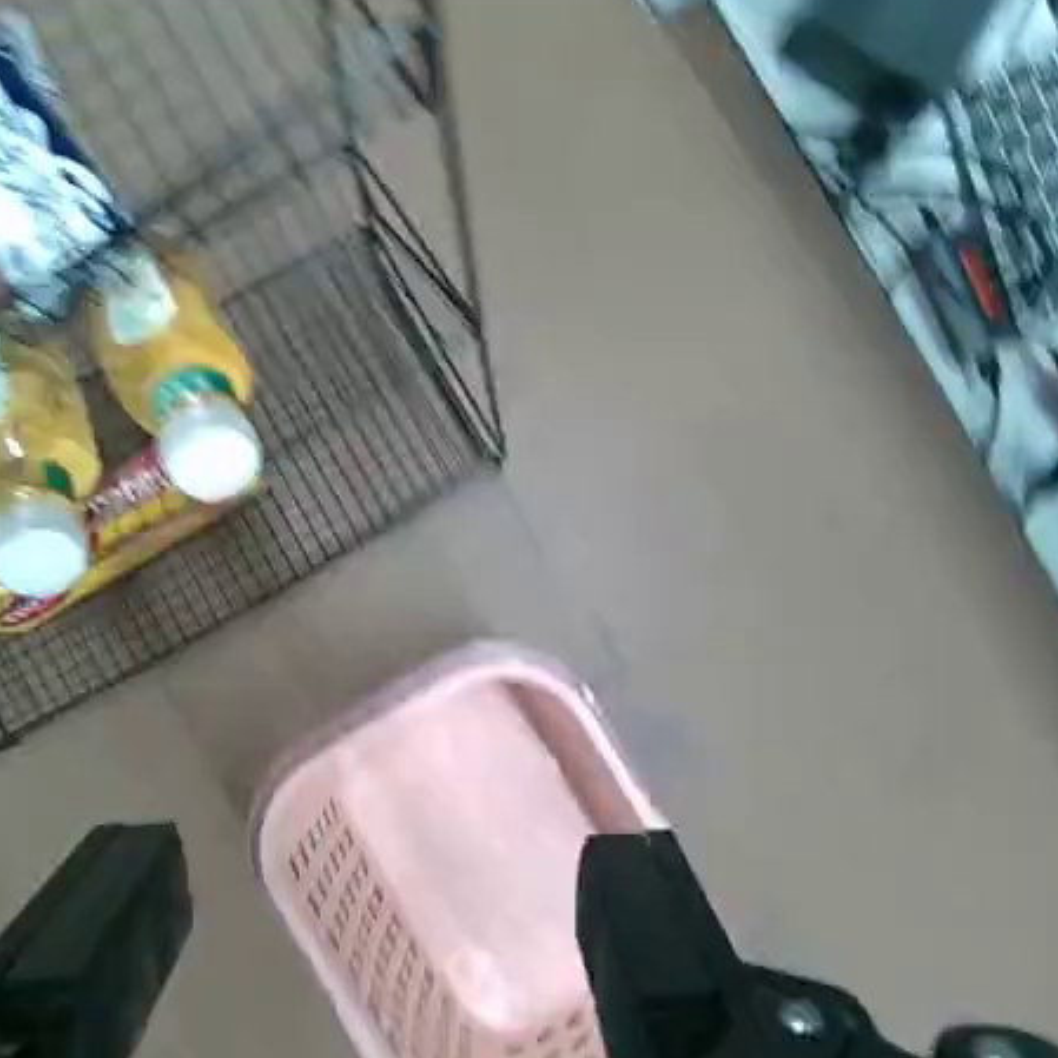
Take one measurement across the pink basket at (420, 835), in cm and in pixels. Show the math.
True size ≈ 19.5 cm
Edge pixels: (333, 997), (656, 812)
Size in the image = sqrt((656 - 333)^2 + (997 - 812)^2) = 372 px
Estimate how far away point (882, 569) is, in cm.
65.2
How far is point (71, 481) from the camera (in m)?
0.422
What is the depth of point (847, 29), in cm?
61.3
